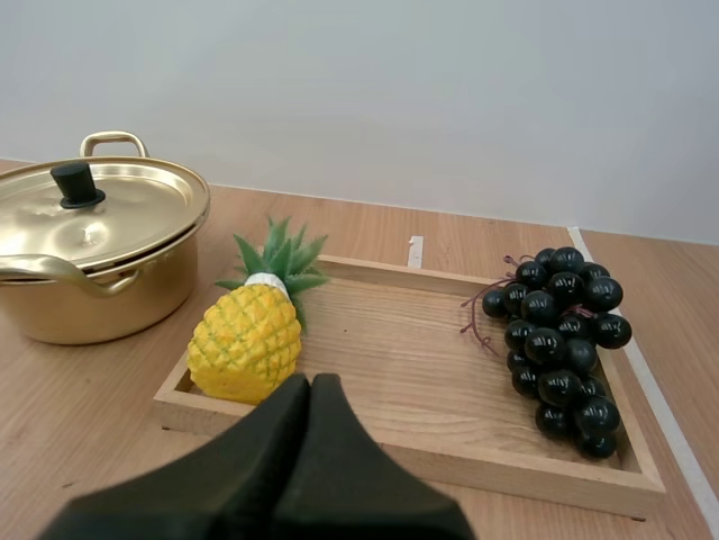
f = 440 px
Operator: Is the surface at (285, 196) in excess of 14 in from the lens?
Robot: Yes
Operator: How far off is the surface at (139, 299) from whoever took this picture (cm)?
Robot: Around 28.3 cm
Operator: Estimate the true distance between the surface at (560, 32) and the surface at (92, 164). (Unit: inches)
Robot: Around 16.0 in
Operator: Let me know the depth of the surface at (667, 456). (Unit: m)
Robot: Around 0.247 m
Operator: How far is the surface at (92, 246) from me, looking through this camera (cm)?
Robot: Around 26.5 cm
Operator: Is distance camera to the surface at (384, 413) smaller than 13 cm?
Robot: No
